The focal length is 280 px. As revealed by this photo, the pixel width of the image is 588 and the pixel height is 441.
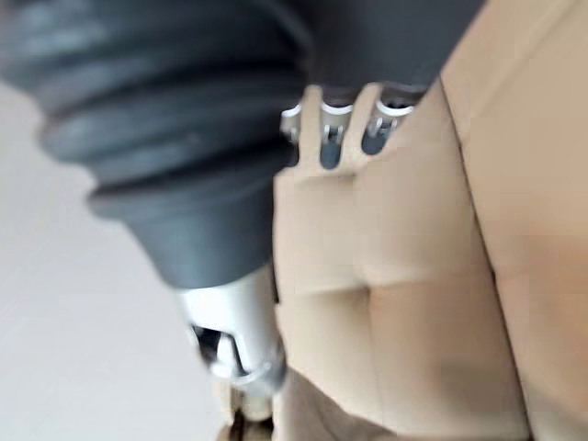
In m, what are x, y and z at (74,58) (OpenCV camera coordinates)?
(-0.038, -0.031, 0.049)

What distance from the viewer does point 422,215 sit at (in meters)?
0.447

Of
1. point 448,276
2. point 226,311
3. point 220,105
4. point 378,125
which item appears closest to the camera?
point 220,105

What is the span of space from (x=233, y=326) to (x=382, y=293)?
0.402 m

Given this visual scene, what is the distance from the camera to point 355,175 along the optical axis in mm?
517

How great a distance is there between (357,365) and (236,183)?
0.444m

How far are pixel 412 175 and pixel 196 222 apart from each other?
0.474 metres

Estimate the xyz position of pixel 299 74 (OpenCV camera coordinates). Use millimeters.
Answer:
(3, -36, 64)

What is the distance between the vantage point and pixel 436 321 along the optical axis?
39.9cm

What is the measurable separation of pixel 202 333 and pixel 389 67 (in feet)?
0.331

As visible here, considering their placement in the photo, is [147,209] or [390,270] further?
[390,270]

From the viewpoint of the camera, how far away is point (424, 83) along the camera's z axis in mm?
84

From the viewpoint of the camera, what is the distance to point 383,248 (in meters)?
0.462

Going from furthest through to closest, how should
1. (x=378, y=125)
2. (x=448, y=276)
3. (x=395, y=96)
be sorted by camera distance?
(x=448, y=276) > (x=378, y=125) > (x=395, y=96)

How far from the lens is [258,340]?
0.307 feet

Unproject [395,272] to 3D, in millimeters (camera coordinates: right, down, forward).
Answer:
(175, 67, 443)

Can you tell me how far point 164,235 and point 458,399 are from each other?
44.1cm

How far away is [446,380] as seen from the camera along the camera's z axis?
0.370 metres

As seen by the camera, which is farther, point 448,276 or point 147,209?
point 448,276

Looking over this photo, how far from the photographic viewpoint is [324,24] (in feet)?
0.211

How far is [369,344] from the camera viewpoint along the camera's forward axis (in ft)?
1.414

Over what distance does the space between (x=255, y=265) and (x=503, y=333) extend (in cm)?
40.9

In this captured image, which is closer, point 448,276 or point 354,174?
point 448,276
